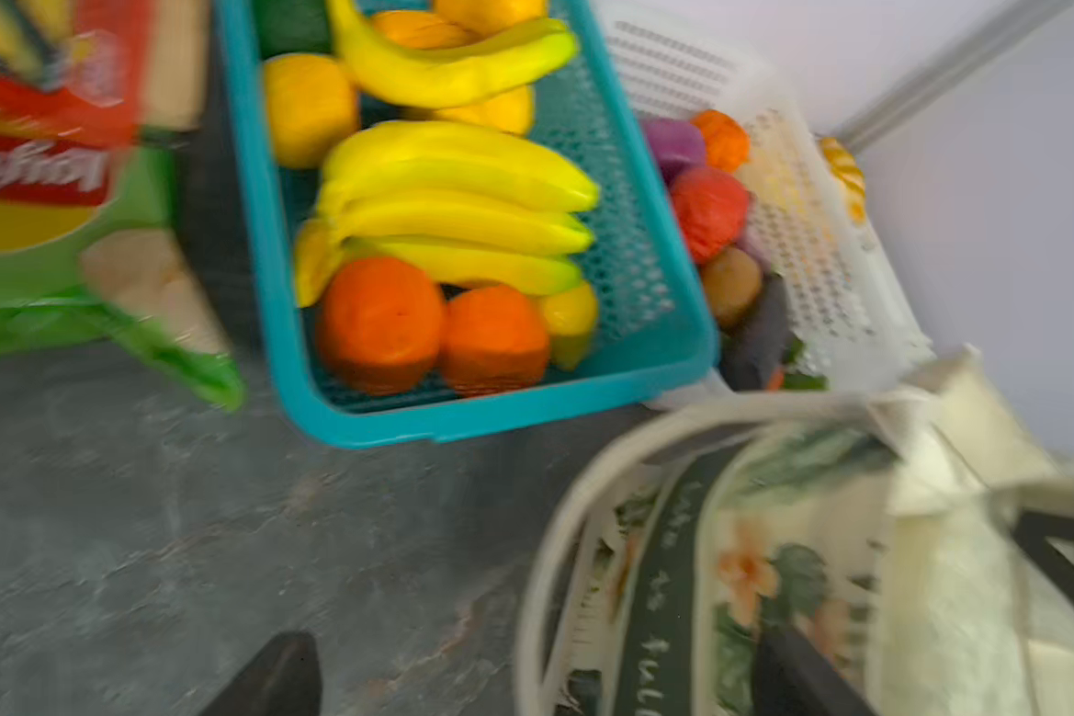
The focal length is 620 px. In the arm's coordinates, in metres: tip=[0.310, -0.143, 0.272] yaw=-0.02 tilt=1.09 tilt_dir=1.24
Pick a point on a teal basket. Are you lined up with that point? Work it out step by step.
Teal basket: at (491, 422)
Spot straight below the gripper: (228, 703)
Error right in the image: about 0.076 m
Error up in the image: about 0.107 m
Image right, in the arm's axes = (cos(yaw), sin(yaw)) = (cos(-0.02), sin(-0.02)) = (1.000, -0.020)
Image up, in the arm's axes = (-sin(yaw), cos(yaw)) = (0.020, 1.000)
Move = error right * image right + error up * image up = 0.076 * (1.000, -0.020) + 0.107 * (0.020, 1.000) = (0.078, 0.105) m
Target = tip + move = (0.310, -0.143) + (0.078, 0.105) = (0.388, -0.038) m
Length of the move = sqrt(0.078^2 + 0.105^2) = 0.131 m
Lined up (within 0.02 m)? 0.131 >= 0.02, so no
